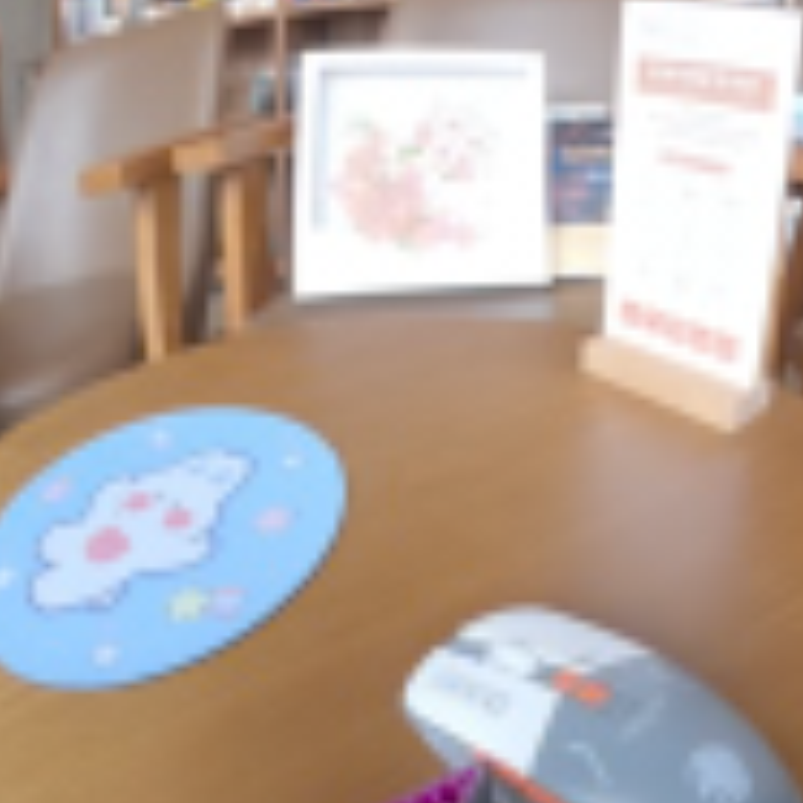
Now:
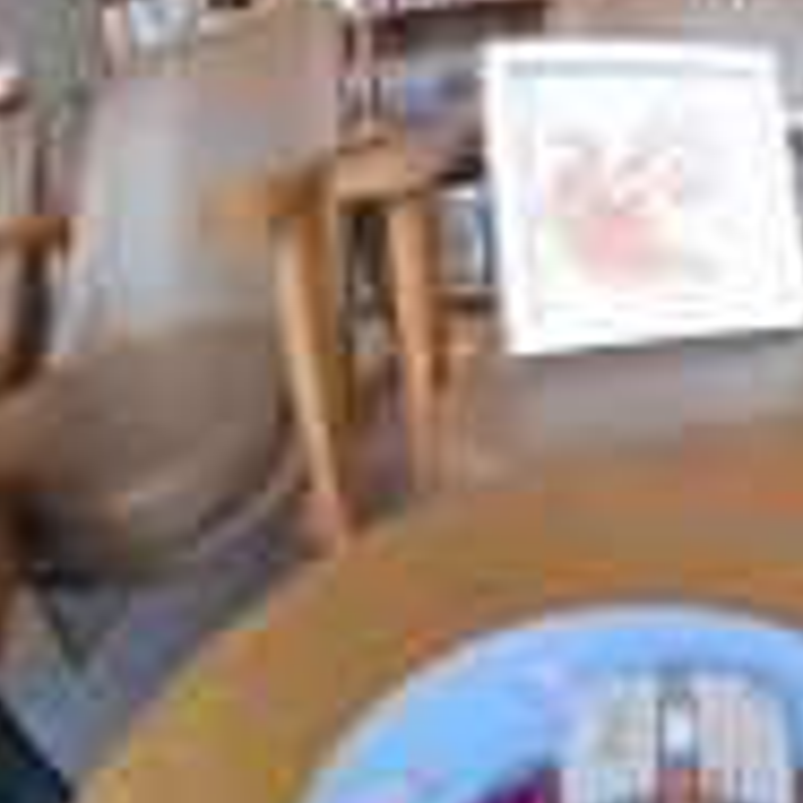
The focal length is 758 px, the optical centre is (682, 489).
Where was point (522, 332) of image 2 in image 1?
[303, 280]
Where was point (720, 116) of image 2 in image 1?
[493, 109]
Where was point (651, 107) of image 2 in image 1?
[435, 102]
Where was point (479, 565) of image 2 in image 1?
[158, 392]
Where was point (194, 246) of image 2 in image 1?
[97, 210]
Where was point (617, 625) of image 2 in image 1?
[206, 419]
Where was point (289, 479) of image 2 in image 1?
hidden
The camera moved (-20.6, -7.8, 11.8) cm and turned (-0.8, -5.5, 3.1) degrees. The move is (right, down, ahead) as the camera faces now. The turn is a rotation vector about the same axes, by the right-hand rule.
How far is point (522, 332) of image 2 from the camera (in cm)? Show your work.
Same point in image 1: (303, 280)
Lens distortion: too large to triangulate
Depth ≈ 62.5 cm
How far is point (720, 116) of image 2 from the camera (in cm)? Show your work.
Same point in image 1: (493, 109)
Lens distortion: too large to triangulate
Depth ≈ 66.3 cm
